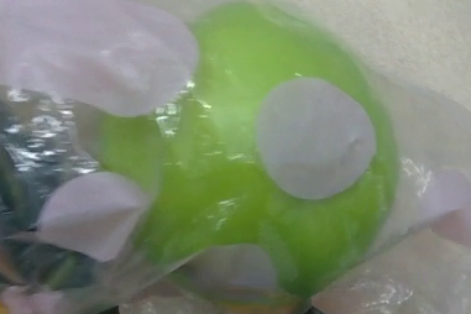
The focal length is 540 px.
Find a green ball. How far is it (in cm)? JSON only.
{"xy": [183, 148], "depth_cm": 10.5}
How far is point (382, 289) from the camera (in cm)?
18.2
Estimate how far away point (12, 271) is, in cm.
11.2
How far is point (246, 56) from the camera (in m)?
0.110
